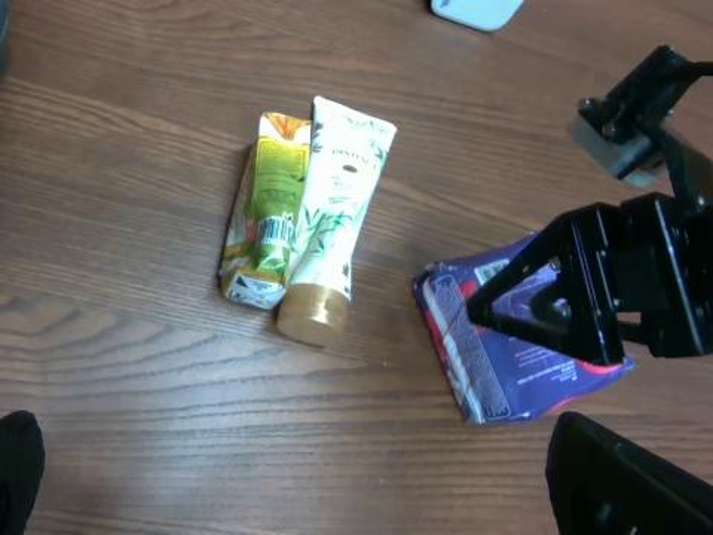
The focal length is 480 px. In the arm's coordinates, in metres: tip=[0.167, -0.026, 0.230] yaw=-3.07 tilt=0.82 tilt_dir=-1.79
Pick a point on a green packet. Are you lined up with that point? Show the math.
Green packet: at (260, 237)
Going straight down, the gripper lands at: (176, 431)
Error right in the picture: about 0.039 m
Error up in the picture: about 0.119 m
Picture right, in the arm's axes = (cos(yaw), sin(yaw)) = (cos(-3.07), sin(-3.07)) = (-0.997, -0.072)
Picture up, in the arm's axes = (-sin(yaw), cos(yaw)) = (0.072, -0.997)
Move = error right * picture right + error up * picture up = 0.039 * (-0.997, -0.072) + 0.119 * (0.072, -0.997) = (-0.030, -0.121) m
Goal = tip + move = (0.167, -0.026) + (-0.030, -0.121) = (0.137, -0.147) m
Length of the move = sqrt((-0.030)^2 + (-0.121)^2) = 0.125 m
Lined up (within 0.02 m)? 0.125 >= 0.02, so no
